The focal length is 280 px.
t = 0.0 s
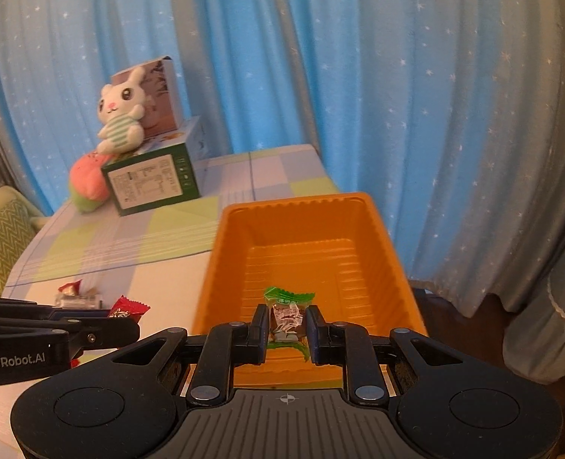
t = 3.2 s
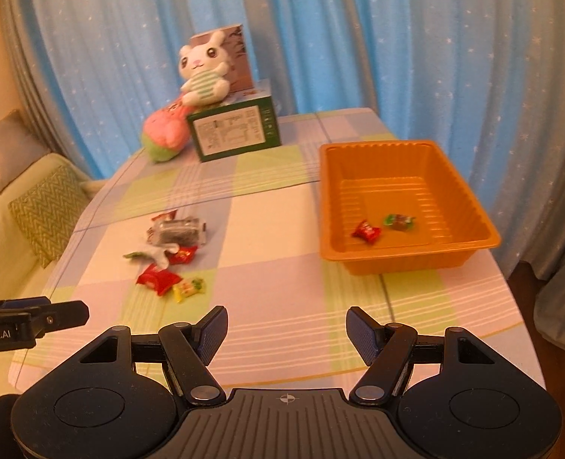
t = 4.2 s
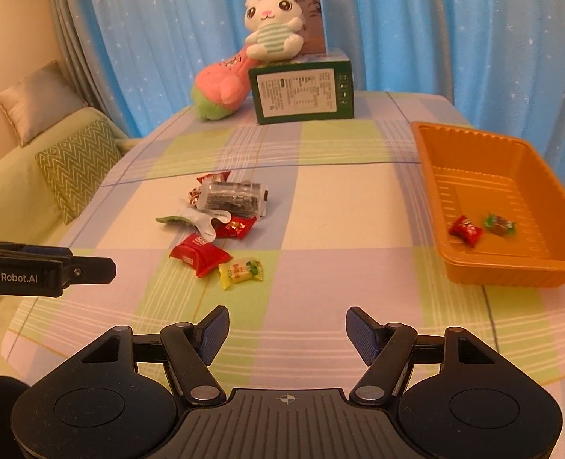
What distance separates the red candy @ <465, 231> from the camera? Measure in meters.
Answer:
0.269 m
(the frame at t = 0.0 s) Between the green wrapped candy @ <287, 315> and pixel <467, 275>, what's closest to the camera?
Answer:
The green wrapped candy @ <287, 315>
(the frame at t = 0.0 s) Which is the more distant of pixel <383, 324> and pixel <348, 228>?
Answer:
Pixel <348, 228>
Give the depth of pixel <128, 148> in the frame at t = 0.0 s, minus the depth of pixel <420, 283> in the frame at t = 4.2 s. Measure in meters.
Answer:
0.271 m
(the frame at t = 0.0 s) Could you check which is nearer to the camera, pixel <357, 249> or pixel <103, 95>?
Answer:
Pixel <357, 249>
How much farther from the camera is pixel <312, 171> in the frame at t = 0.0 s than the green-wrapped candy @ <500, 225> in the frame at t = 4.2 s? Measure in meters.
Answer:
0.361 m
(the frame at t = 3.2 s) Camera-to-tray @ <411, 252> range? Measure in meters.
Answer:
0.272 m
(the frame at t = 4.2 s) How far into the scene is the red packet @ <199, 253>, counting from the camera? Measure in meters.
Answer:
0.297 m
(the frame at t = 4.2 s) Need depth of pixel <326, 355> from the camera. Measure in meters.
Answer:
0.219 m
